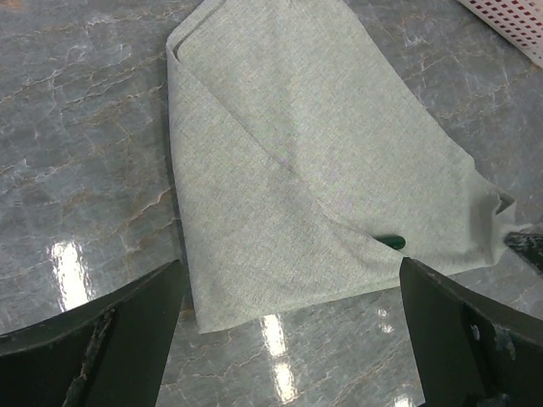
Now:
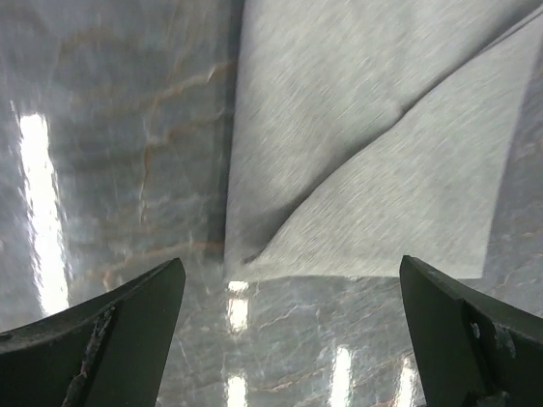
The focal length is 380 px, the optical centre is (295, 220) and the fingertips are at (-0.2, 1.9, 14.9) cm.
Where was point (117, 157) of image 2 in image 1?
[109, 267]
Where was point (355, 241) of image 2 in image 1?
[302, 278]
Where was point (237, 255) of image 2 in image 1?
[206, 311]
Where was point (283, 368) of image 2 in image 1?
[268, 397]
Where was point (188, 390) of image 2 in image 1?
out of view
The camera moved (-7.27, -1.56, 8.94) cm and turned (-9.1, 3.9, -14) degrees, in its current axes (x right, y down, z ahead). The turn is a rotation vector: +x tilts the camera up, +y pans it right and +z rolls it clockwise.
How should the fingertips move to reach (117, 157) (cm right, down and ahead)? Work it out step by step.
Match in image 1: (109, 267)
Lens distortion: small
Without the rotation = (109, 267) rotated by (9.1, -3.9, 14) degrees = (77, 156)
Shift in x = 77 - 117 = -40 px
Pixels from centre = 77 - 295 = -218 px
Depth = (focal length * move right - pixels from centre * move ahead) / shift = (380 * (-7.27) - (-218) * 8.94) / (-40) = (-2762.6 - (-1948.92)) / (-40) = -813.68 / (-40) = 20.3 cm
Right of the camera = (x - centre x) * depth / focal length = (117 - 295) * 20.3 / 380 = -9.5 cm
Down from the camera = (y - centre y) * depth / focal length = (157 - 220) * 20.3 / 380 = -3.4 cm
Offset = (right, down, depth) - fingertips = (-9.5, -3.4, 20.3) - (-0.2, 1.9, 14.9) = (-9.3, -5.3, 5.4) cm
Is that point where the fingertips would close? no
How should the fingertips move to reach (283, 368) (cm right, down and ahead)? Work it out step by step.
Match in image 1: (268, 397)
Lens distortion: small
Without the rotation = (268, 397) rotated by (9.1, -3.9, 14) degrees = (211, 316)
Shift in x = 211 - 283 = -72 px
Pixels from centre = 211 - 295 = -84 px
Depth = (focal length * move right - pixels from centre * move ahead) / shift = (380 * (-7.27) - (-84) * 8.94) / (-72) = (-2762.6 - (-750.96)) / (-72) = -2011.64 / (-72) = 27.9 cm
Right of the camera = (x - centre x) * depth / focal length = (283 - 295) * 27.9 / 380 = -0.9 cm
Down from the camera = (y - centre y) * depth / focal length = (368 - 220) * 27.9 / 380 = 10.9 cm
Offset = (right, down, depth) - fingertips = (-0.9, 10.9, 27.9) - (-0.2, 1.9, 14.9) = (-0.7, 9.0, 13.0) cm
Is that point where the fingertips would close? no
